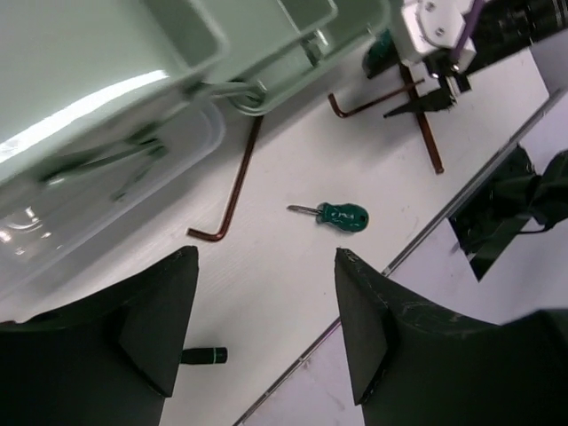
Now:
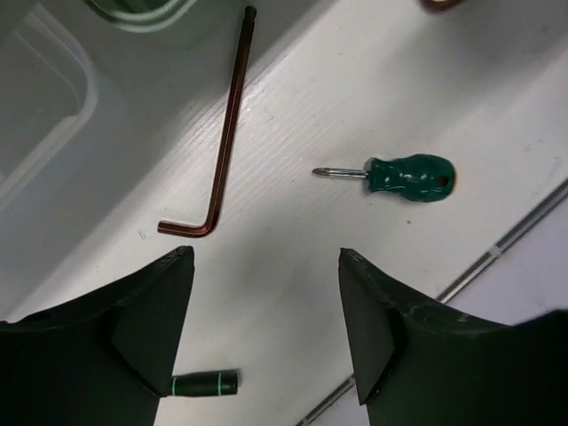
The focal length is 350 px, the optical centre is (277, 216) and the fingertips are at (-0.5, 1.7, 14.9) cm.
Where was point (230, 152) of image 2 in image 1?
[240, 188]
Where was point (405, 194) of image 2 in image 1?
[341, 226]
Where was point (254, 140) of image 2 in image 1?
[254, 183]
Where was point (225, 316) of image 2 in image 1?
[221, 303]
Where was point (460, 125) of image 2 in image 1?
[368, 191]
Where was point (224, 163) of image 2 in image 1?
[236, 194]
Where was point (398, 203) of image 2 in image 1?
[336, 232]
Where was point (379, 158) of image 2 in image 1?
[328, 202]
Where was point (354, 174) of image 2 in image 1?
[312, 211]
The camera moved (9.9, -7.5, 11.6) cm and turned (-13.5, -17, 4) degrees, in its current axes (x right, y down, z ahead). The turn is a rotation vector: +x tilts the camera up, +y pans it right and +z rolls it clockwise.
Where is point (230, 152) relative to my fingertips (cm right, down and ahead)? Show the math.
In image 1: (240, 188)
Lens distortion: small
Corrected for the turn = (240, 188) rotated by (13.5, 17, -4) degrees = (341, 99)
Parallax in x = 341 - 230 = 111 px
Pixels from centre = 341 - 277 = 64 px
Depth = (focal length × move right - pixels from centre × move ahead) / parallax = (350 × 9.9 - 64 × 11.6) / 111 = (3465 - 742.4) / 111 = 2722.6 / 111 = 24.5 cm
Right of the camera = (x - centre x) × depth / focal length = (230 - 277) × 24.5 / 350 = -3.3 cm
Down from the camera = (y - centre y) × depth / focal length = (152 - 216) × 24.5 / 350 = -4.5 cm
From the fingertips = (right, down, depth) - fingertips = (-3.3, -4.5, 24.5) - (-0.5, 1.7, 14.9) = (-2.8, -6.2, 9.6) cm
Is that point where the fingertips would close? no
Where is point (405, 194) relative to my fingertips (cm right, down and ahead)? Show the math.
In image 1: (341, 226)
Lens distortion: small
Corrected for the turn = (341, 226) rotated by (13.5, 17, -4) degrees = (459, 129)
Parallax in y = 129 - 194 = -65 px
Pixels from centre = 129 - 216 = -87 px
Depth = (focal length × move down - pixels from centre × move ahead) / parallax = (350 × (-7.5) - (-87) × 11.6) / (-65) = (-2625 - (-1009.2)) / (-65) = -1615.8 / (-65) = 24.9 cm
Right of the camera = (x - centre x) × depth / focal length = (405 - 277) × 24.9 / 350 = 9.1 cm
Down from the camera = (y - centre y) × depth / focal length = (194 - 216) × 24.9 / 350 = -1.6 cm
From the fingertips = (right, down, depth) - fingertips = (9.1, -1.6, 24.9) - (-0.5, 1.7, 14.9) = (9.6, -3.3, 10.0) cm
Is that point where the fingertips would close? no
